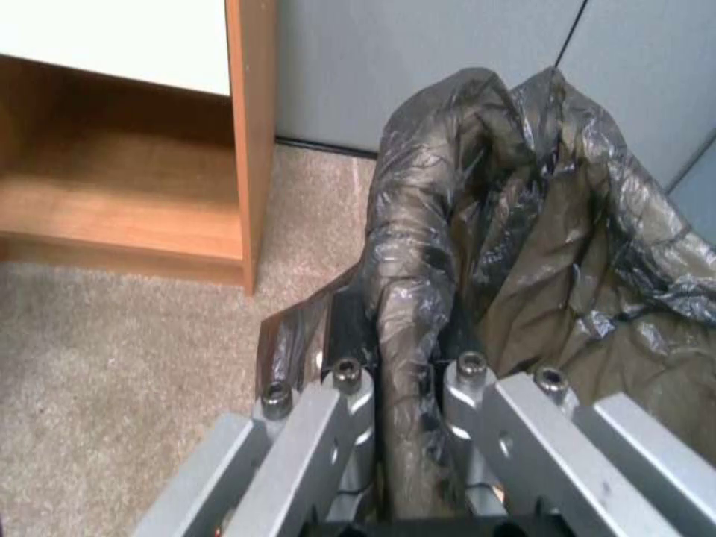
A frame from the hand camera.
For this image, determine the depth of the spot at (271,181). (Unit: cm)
76.7 centimetres
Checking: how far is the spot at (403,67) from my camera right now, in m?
0.724 metres
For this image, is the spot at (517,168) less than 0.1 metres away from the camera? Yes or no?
No
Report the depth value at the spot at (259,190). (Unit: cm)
57.4 centimetres
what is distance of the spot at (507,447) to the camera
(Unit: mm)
84 millimetres
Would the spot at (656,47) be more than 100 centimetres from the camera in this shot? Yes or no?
No
